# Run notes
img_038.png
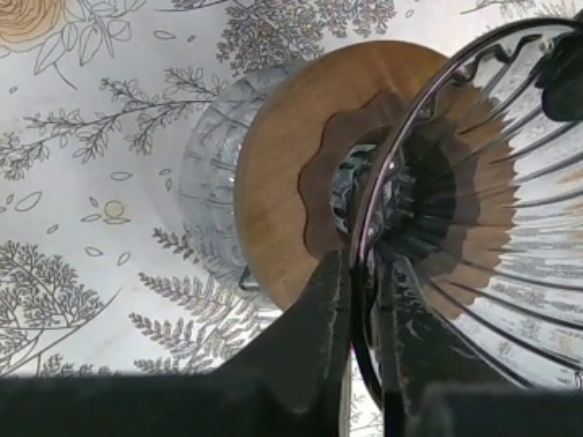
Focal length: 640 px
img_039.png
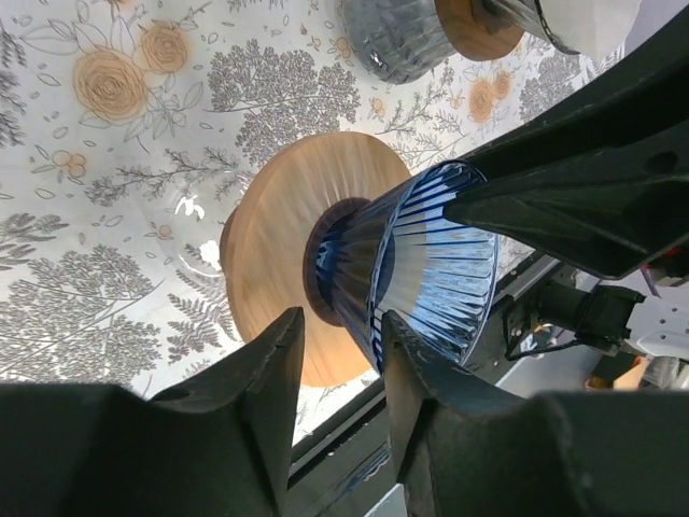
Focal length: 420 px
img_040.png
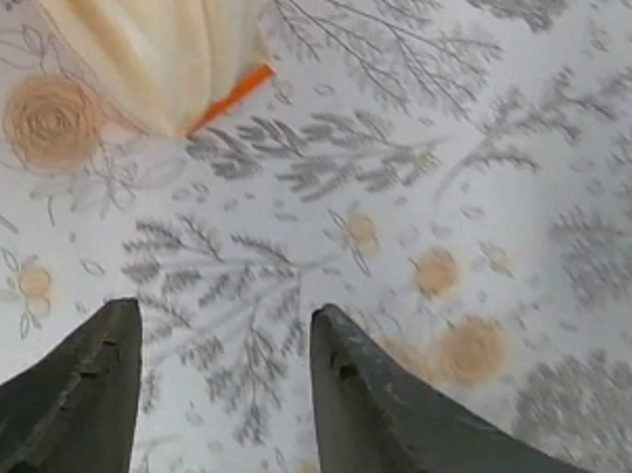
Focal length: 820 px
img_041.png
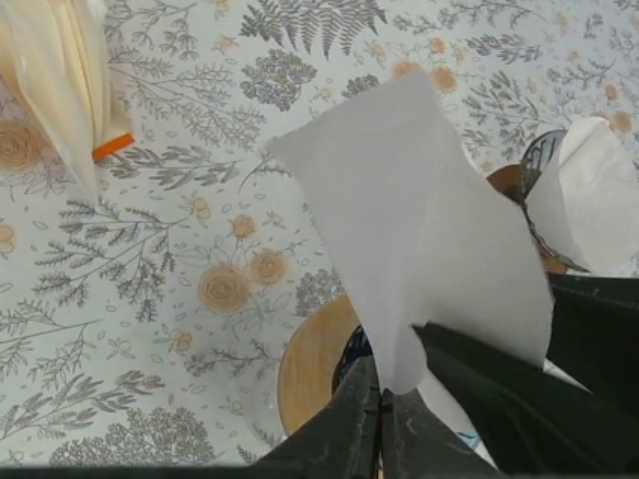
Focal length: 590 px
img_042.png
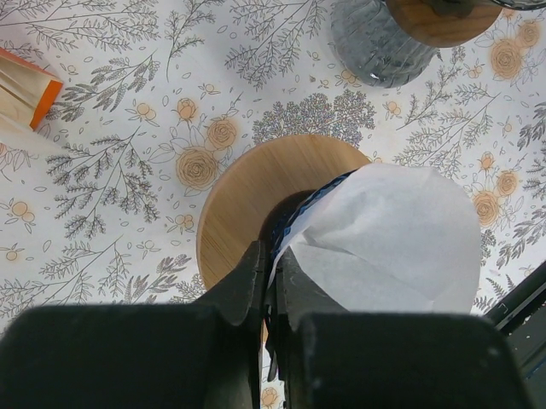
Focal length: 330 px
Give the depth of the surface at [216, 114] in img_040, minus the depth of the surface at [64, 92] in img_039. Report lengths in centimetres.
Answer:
9.6 cm
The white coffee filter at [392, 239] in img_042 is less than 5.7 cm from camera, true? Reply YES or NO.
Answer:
NO
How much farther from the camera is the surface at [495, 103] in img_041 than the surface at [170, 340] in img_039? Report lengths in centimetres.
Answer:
33.1 cm
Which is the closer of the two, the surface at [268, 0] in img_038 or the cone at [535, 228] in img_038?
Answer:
the cone at [535, 228] in img_038
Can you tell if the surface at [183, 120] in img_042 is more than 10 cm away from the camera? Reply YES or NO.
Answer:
YES
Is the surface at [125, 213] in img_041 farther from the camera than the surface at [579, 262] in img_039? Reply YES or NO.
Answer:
YES
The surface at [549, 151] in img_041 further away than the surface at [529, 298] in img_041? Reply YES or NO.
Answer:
YES
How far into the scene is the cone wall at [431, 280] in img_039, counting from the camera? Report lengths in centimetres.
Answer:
20.8 cm
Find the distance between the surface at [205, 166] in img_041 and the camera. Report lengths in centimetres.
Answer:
50.4 cm
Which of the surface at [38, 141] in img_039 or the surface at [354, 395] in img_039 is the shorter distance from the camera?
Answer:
the surface at [38, 141] in img_039
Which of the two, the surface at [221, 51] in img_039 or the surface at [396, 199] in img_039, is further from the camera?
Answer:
the surface at [221, 51] in img_039
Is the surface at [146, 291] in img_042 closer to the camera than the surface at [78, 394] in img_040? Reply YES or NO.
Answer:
NO
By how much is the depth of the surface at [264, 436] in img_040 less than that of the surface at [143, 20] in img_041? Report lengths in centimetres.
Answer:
16.8 cm
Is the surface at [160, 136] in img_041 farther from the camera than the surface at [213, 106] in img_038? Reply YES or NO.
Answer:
YES
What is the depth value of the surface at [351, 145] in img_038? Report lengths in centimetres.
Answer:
19.1 cm
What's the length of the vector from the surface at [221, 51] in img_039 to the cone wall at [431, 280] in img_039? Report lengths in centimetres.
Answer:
21.2 cm
